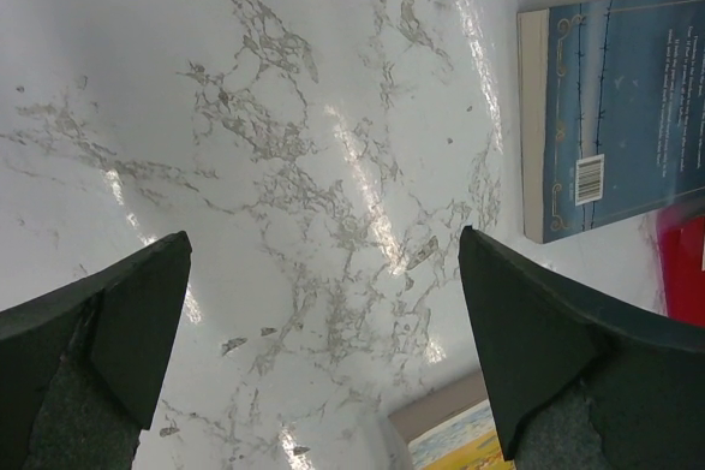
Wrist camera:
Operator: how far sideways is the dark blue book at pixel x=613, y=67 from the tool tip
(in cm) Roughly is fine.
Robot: Right by 18 centimetres
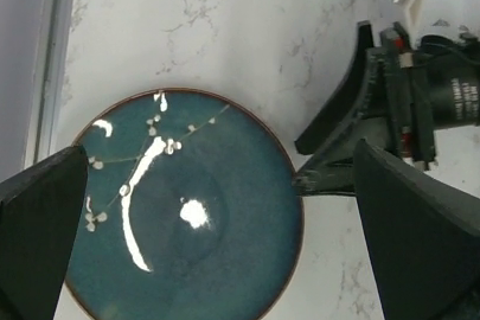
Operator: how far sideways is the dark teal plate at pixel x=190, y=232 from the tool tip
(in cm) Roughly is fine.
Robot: Left by 3 centimetres
